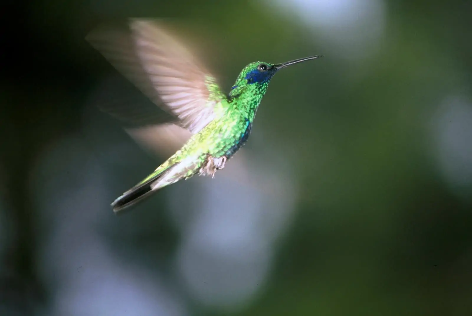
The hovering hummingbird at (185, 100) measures 9.8 cm across.
